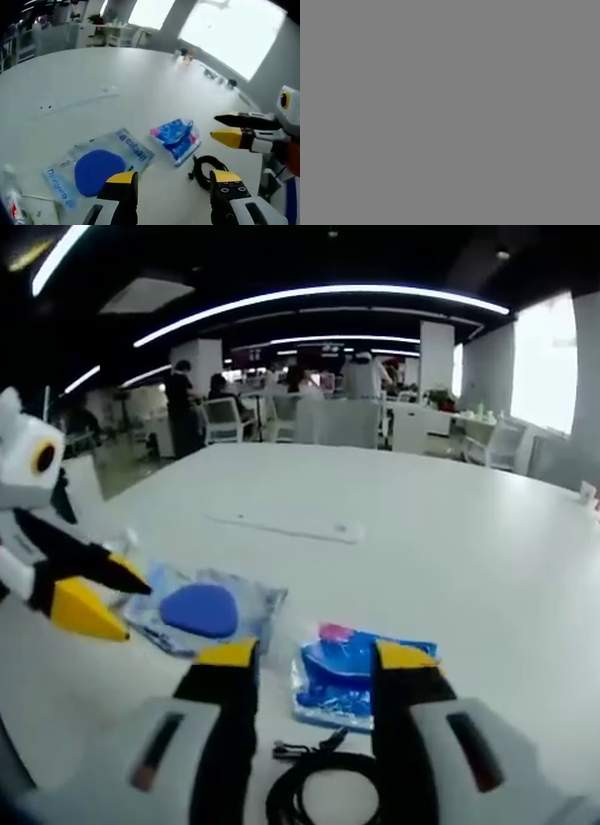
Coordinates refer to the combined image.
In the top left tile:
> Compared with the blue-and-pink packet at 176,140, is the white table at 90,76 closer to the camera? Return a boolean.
false
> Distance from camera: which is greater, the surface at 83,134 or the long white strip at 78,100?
long white strip at 78,100
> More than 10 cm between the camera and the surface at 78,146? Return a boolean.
true
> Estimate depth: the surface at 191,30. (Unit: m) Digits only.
2.040
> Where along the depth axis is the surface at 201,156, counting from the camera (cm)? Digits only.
30.4
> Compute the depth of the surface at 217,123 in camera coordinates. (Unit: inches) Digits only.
18.0
